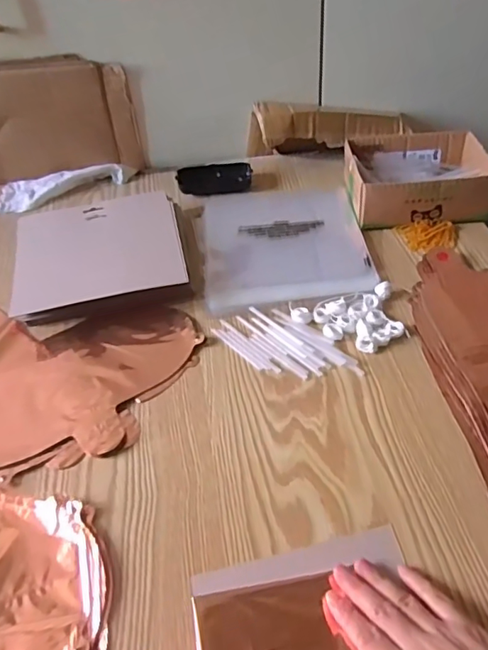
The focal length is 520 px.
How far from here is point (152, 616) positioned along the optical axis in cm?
40.9

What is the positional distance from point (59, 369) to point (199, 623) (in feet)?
0.970

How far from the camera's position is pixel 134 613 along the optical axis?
0.411 m

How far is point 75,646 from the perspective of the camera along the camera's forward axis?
39.5 centimetres

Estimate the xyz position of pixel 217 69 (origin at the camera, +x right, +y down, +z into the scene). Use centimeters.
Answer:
(-5.4, -51.4, 101.7)

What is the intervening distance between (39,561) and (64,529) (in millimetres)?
27

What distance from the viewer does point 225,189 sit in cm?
76.9

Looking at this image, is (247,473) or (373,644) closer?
(373,644)

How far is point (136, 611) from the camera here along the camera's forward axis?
1.351ft

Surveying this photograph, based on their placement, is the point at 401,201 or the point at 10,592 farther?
the point at 401,201

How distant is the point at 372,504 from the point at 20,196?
0.660m

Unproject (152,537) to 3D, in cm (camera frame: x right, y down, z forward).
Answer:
(-7.5, 17.4, 44.8)

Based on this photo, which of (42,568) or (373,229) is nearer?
(42,568)

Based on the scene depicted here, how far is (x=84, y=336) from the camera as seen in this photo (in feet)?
1.964

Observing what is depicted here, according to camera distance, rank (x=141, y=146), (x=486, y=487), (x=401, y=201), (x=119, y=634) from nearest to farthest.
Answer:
(x=119, y=634) → (x=486, y=487) → (x=401, y=201) → (x=141, y=146)

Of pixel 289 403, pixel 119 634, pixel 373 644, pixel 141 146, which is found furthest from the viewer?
pixel 141 146

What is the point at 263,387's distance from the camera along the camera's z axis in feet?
1.760

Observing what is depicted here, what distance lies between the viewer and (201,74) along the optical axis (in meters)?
1.017

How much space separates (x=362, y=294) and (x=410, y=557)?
0.935ft

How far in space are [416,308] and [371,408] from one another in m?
0.142

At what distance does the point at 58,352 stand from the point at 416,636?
42.9 cm

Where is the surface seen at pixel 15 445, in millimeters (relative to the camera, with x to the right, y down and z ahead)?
(-214, 113, 512)

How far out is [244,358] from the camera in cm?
56.1
